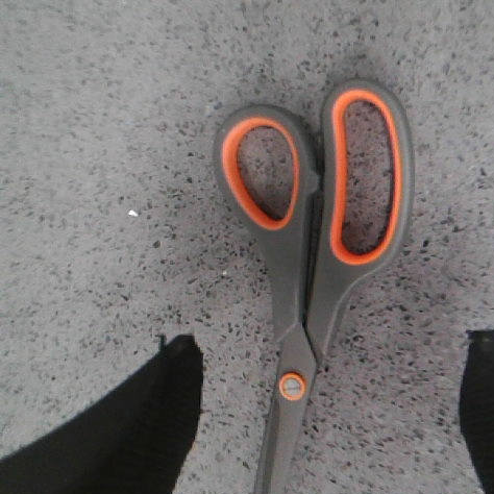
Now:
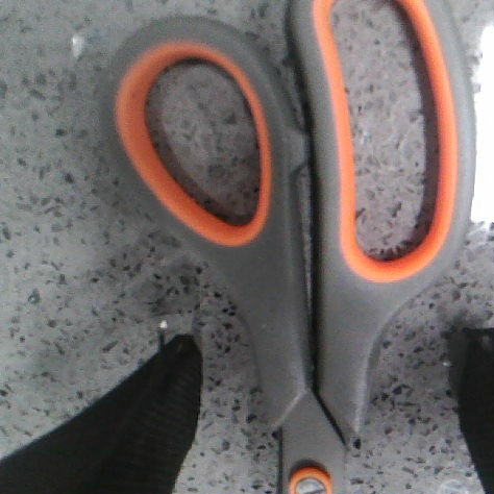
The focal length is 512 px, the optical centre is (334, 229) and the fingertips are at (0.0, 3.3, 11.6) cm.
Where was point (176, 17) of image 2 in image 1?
[263, 102]
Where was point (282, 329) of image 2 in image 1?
[289, 284]
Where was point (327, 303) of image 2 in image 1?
[318, 272]
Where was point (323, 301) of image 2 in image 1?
[315, 271]
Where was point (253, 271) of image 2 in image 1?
[279, 246]
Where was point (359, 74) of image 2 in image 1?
[357, 145]
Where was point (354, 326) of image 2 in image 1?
[331, 288]
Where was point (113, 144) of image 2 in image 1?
[216, 164]
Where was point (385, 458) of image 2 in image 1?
[342, 381]
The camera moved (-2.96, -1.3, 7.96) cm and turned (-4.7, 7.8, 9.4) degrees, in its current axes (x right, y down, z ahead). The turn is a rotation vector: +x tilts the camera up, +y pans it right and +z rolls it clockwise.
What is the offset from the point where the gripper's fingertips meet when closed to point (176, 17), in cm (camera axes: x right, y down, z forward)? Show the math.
Same point in image 1: (263, 102)
Lens distortion: small
Corrected for the turn = (263, 102) rotated by (4.7, -7.8, -9.4) degrees = (163, 72)
Parallax in y = 72 - 17 = 55 px
Pixels from centre = 72 - 229 = -157 px
Depth = (focal length × move down - pixels from centre × move ahead) / parallax = (512 × (-1.3) - (-157) × 7.96) / 55 = (-665.6 - (-1249.72)) / 55 = 584.12 / 55 = 10.6 cm
Right of the camera = (x - centre x) × depth / focal length = (176 - 334) × 10.6 / 512 = -3.3 cm
Down from the camera = (y - centre y) × depth / focal length = (17 - 229) × 10.6 / 512 = -4.4 cm
From the fingertips = (right, down, depth) - fingertips = (-3.3, -4.4, 10.6) - (0.0, 3.3, 11.6) = (-3.3, -7.7, -1.0) cm
Would the fingertips close on that exact spot? no
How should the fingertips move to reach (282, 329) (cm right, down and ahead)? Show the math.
Same point in image 1: (289, 284)
Lens distortion: small
Corrected for the turn = (289, 284) rotated by (4.7, -7.8, -9.4) degrees = (225, 255)
Parallax in y = 255 - 329 = -74 px
Pixels from centre = 255 - 229 = 26 px
Depth = (focal length × move down - pixels from centre × move ahead) / parallax = (512 × (-1.3) - 26 × 7.96) / (-74) = (-665.6 - 206.96) / (-74) = -872.56 / (-74) = 11.8 cm
Right of the camera = (x - centre x) × depth / focal length = (282 - 334) × 11.8 / 512 = -1.2 cm
Down from the camera = (y - centre y) × depth / focal length = (329 - 229) × 11.8 / 512 = 2.3 cm
From the fingertips = (right, down, depth) - fingertips = (-1.2, 2.3, 11.8) - (0.0, 3.3, 11.6) = (-1.2, -1.0, 0.2) cm
Would the fingertips close on that exact spot? maybe
